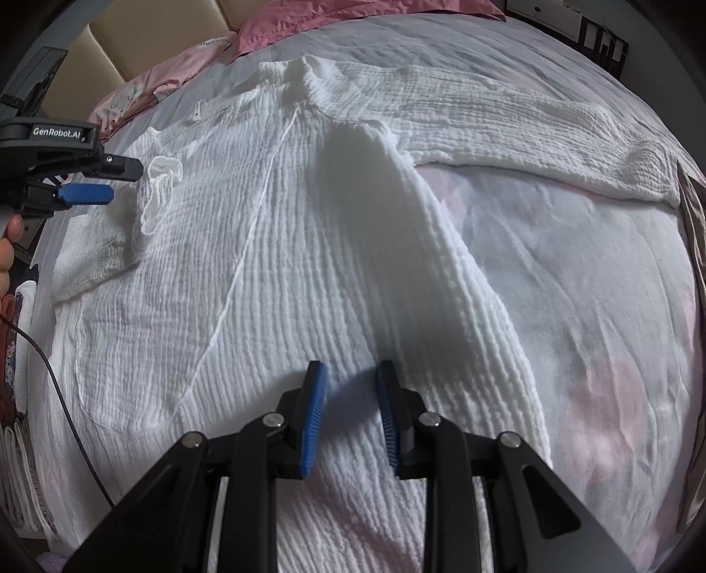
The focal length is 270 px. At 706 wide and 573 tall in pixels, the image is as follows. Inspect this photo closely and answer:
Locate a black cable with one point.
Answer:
[67,414]

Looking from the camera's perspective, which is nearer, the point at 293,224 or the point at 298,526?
the point at 298,526

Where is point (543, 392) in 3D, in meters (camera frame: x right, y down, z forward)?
(0.099, 0.048, 0.105)

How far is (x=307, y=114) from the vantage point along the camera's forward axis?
22.1cm

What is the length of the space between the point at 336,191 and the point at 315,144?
63 millimetres

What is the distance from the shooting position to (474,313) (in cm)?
11.2

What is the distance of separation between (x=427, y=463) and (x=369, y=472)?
0.202 feet

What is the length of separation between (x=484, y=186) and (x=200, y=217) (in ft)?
0.728

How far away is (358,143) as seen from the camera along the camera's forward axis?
0.171 metres

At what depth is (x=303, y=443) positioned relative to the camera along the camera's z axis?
0.241 feet

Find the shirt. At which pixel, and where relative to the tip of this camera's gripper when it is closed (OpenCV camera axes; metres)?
(242,264), offset (-0.072, -0.059, 0.042)

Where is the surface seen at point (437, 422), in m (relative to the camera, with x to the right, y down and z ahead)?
(0.028, 0.039, 0.076)

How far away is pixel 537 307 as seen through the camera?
0.394 feet

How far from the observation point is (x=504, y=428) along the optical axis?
3.76 inches

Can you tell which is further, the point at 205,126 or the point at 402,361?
the point at 205,126

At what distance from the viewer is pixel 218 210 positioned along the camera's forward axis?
7.72 inches

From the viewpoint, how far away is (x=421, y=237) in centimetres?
13.2

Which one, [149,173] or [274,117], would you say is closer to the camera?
[149,173]

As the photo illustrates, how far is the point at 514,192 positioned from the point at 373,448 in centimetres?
17.7
